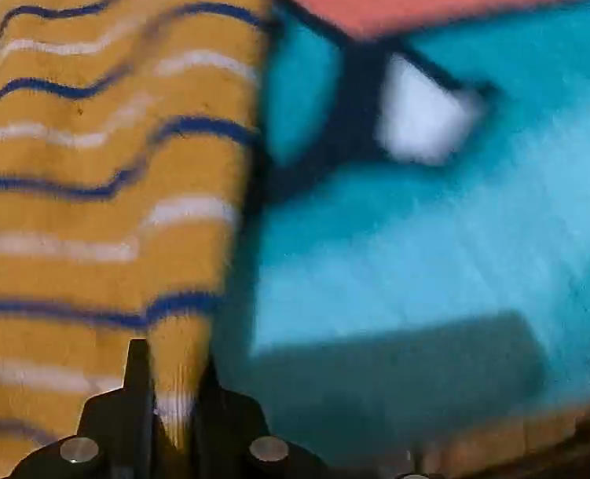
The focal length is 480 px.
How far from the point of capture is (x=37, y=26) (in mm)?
157

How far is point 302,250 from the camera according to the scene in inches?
4.70

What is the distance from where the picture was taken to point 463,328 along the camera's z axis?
4.30 inches

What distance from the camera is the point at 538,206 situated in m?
0.114

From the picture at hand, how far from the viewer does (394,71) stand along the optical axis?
0.426 feet

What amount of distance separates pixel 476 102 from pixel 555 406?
8.0 cm

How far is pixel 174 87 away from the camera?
0.422 ft

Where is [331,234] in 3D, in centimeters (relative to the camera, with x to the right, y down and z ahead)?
(0.9, -0.1, 12.0)

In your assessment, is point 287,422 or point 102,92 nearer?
point 287,422

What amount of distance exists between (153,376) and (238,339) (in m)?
0.023

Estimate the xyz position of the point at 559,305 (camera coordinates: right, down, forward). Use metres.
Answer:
(0.067, 0.016, 0.107)

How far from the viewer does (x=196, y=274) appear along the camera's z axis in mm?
108

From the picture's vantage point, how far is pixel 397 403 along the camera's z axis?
10.7 centimetres

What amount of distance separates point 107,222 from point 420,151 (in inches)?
3.40

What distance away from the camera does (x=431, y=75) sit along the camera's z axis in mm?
128

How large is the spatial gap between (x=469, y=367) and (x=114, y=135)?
0.116 meters

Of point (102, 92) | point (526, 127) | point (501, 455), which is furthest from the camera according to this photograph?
point (102, 92)

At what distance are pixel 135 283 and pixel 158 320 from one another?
0.016m

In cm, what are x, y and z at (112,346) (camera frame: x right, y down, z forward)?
(-4.5, 2.7, 11.3)

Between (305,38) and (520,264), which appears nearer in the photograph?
(520,264)

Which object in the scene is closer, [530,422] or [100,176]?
[530,422]

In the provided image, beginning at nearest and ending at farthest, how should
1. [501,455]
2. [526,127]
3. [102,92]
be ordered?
[501,455] < [526,127] < [102,92]

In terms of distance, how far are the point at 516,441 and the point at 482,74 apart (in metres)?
0.095
